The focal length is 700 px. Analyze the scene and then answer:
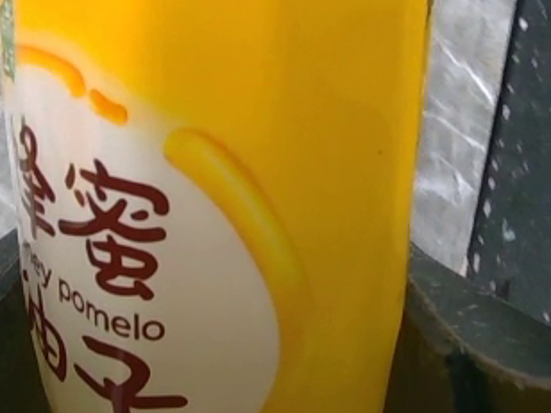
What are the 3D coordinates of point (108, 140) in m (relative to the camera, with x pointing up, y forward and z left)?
(0.006, 0.064, 0.015)

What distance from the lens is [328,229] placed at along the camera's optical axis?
0.234 feet

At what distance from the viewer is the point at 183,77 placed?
60 millimetres

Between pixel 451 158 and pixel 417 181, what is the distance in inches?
0.68

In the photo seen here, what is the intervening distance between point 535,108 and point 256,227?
0.831 feet

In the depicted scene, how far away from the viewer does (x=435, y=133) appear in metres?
0.289

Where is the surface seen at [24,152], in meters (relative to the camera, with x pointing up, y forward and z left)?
(0.006, 0.072, 0.026)

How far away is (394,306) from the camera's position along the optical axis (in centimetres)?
8.5

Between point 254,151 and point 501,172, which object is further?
point 501,172

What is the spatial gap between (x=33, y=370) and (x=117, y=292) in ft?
0.147

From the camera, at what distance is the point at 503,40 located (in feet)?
0.974

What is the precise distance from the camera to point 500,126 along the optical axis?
291 mm

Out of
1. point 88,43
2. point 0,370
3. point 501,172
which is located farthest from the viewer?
point 501,172

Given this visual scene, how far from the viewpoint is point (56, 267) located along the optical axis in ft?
0.249

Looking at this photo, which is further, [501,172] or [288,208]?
[501,172]

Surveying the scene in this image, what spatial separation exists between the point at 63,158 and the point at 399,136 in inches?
1.31

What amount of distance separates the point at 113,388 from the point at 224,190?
1.12 inches

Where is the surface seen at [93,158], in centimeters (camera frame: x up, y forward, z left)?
(0.5, 6.5, 1.7)

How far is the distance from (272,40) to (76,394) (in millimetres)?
49

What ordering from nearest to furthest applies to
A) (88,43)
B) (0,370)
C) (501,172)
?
(88,43)
(0,370)
(501,172)

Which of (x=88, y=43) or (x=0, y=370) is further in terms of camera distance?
(x=0, y=370)

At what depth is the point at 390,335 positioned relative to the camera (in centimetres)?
8.8

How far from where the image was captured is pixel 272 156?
0.213ft
